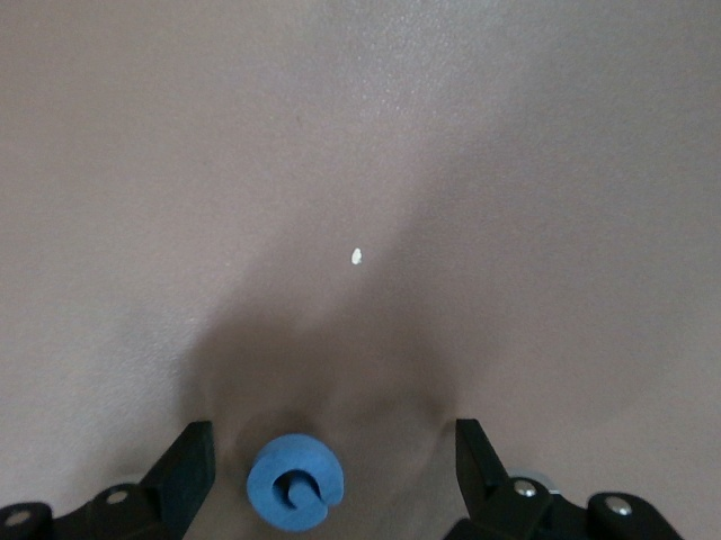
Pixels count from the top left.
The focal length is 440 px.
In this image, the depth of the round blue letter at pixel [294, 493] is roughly 6 inches.
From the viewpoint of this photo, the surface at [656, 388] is 6 inches away.
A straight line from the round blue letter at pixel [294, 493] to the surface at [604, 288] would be 5 inches long.
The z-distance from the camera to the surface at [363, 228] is 6 inches.
